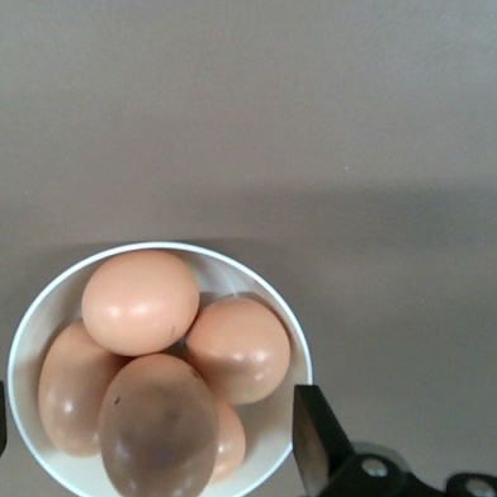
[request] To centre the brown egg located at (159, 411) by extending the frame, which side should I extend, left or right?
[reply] left
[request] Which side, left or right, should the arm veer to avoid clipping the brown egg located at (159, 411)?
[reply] right
